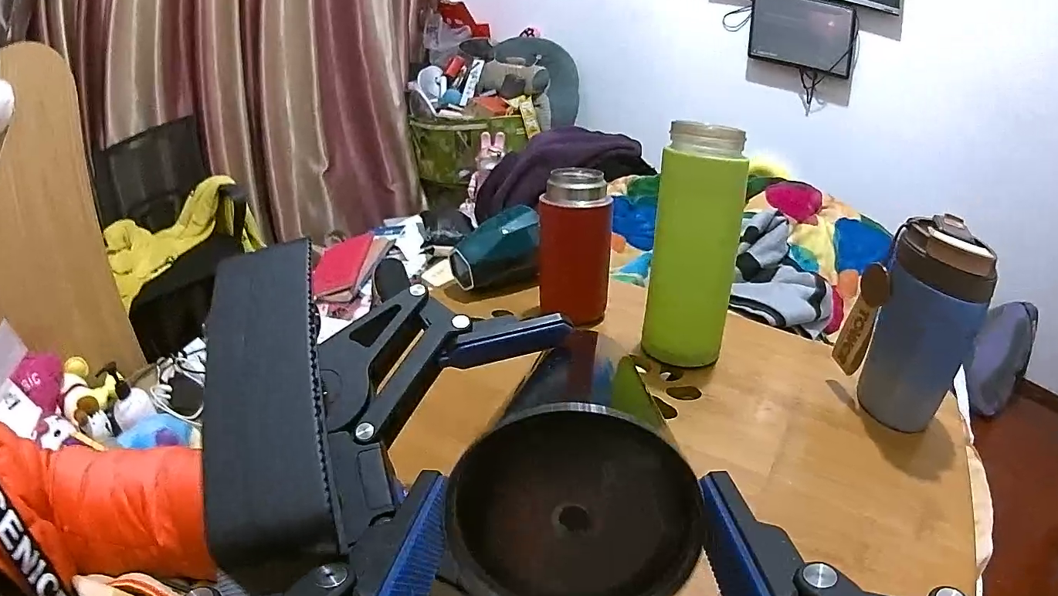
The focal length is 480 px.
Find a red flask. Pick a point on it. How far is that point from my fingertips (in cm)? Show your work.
Where the fingertips would meet: pixel (572, 495), depth: about 12.9 cm
Red flask: pixel (574, 245), depth: about 37.2 cm
Ahead = object depth - fingertip depth = 37.2 - 12.9 = 24.3 cm
Right of the fingertips: about 0.3 cm
Down from the fingertips: about -13.0 cm
Straight-line distance = sqrt(ahead^2 + right^2 + down^2) = sqrt(24.3^2 + 0.3^2 + (-13.0)^2) = 27.6 cm
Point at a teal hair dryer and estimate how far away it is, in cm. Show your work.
Position in the image: (494, 257)
Opposite edges: (487, 219), (507, 287)
Span in pixels = sqrt((507 - 487)^2 + (287 - 219)^2) = 71 px
Physical span: about 7.1 cm
Depth = focal length * physical span / span in pixels = 480 * 7.1 / 71 = 48.0 cm
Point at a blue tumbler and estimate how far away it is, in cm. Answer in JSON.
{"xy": [925, 328], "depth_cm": 25.5}
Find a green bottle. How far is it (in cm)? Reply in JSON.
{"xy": [693, 245], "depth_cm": 31.5}
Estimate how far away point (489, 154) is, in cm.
132.4
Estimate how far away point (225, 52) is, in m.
1.12
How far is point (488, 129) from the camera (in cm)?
175.5
